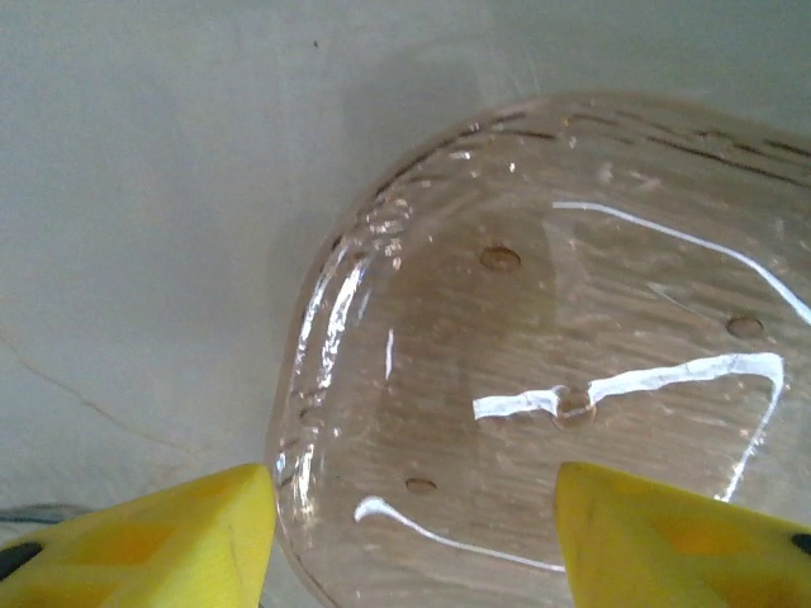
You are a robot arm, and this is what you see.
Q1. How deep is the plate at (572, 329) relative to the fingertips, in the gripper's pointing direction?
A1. roughly 36 millimeters

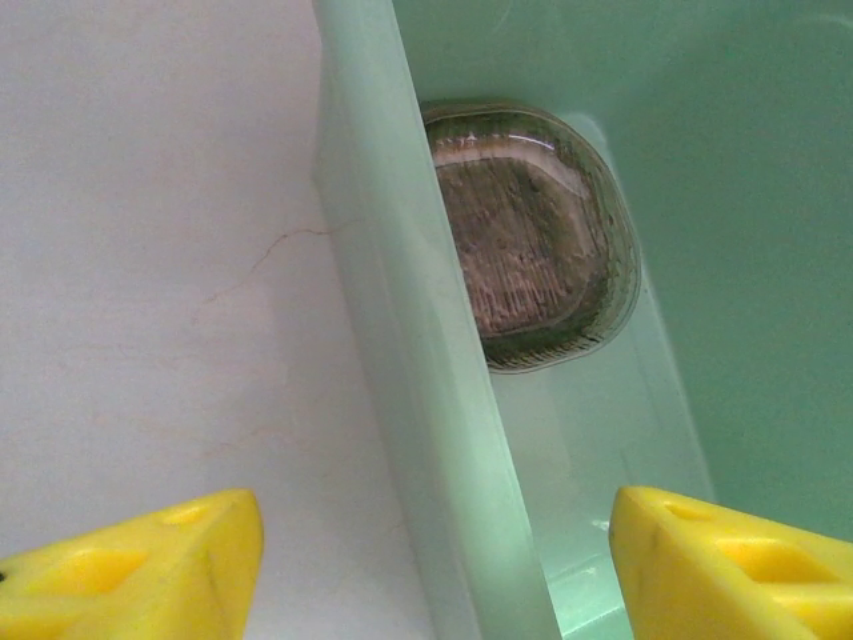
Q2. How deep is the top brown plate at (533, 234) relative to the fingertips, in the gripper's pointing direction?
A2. roughly 222 millimeters

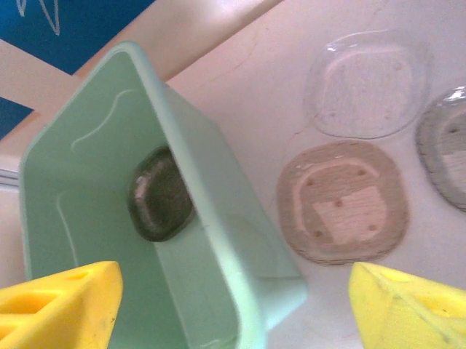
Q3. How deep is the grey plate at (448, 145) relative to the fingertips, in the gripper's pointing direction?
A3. roughly 218 millimeters

